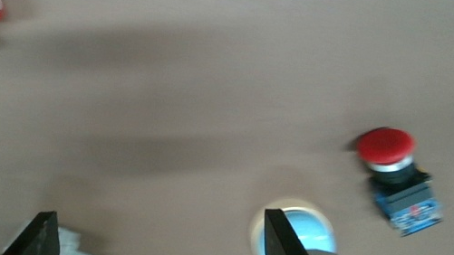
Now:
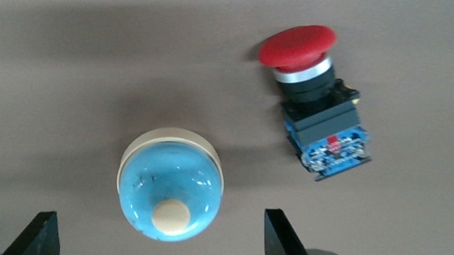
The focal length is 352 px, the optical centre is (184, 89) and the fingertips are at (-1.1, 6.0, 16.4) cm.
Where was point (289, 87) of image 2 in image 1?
[382, 174]
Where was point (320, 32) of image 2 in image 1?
[403, 138]
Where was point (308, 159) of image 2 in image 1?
[395, 222]
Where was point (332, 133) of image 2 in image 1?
[413, 204]
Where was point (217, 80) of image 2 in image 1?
[324, 164]
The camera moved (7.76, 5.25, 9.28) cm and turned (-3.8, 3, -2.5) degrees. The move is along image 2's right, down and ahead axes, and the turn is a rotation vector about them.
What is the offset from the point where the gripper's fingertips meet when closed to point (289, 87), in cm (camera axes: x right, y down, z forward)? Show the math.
Match in image 1: (382, 174)
Lens distortion: small
Without the rotation = (382, 174) rotated by (3.8, -3, 2.5) degrees = (353, 155)
Disparity in y = 155 − 87 = 68 px
Pixels from centre = 155 − 89 = 66 px
Depth = (focal length × move down − pixels from centre × move ahead) / disparity = (352 × 5.25 − 66 × 9.28) / 68 = (1848 − 612.48) / 68 = 1235.52 / 68 = 18.2 cm
Right of the camera = (x − centre x) × depth / focal length = (289 − 184) × 18.2 / 352 = 5.4 cm
Down from the camera = (y − centre y) × depth / focal length = (87 − 89) × 18.2 / 352 = -0.1 cm
Offset = (right, down, depth) − fingertips = (5.4, -0.1, 18.2) − (-1.1, 6.0, 16.4) = (6.5, -6.1, 1.8) cm
If I closed now, would that point be between the fingertips? no
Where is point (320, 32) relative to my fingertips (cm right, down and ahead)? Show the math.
Match in image 1: (403, 138)
Lens distortion: small
Without the rotation = (403, 138) rotated by (3.8, -3, 2.5) degrees = (375, 122)
Disparity in y = 122 − 32 = 90 px
Pixels from centre = 122 − 89 = 33 px
Depth = (focal length × move down − pixels from centre × move ahead) / disparity = (352 × 5.25 − 33 × 9.28) / 90 = (1848 − 306.24) / 90 = 1541.76 / 90 = 17.1 cm
Right of the camera = (x − centre x) × depth / focal length = (320 − 184) × 17.1 / 352 = 6.6 cm
Down from the camera = (y − centre y) × depth / focal length = (32 − 89) × 17.1 / 352 = -2.8 cm
Offset = (right, down, depth) − fingertips = (6.6, -2.8, 17.1) − (-1.1, 6.0, 16.4) = (7.7, -8.8, 0.7) cm
If I closed now, would that point be between the fingertips? no
